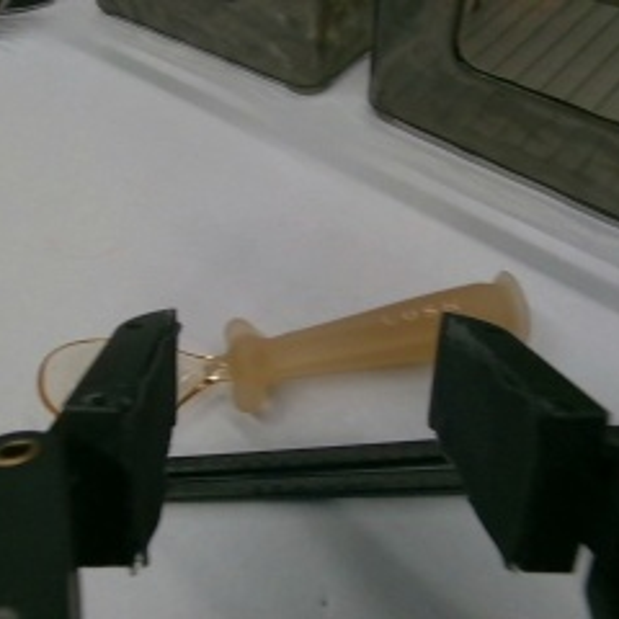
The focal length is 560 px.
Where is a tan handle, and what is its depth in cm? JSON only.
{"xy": [380, 339], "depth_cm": 14.7}
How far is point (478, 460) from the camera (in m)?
0.084
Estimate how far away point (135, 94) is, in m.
0.245
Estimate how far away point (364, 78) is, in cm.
22.9
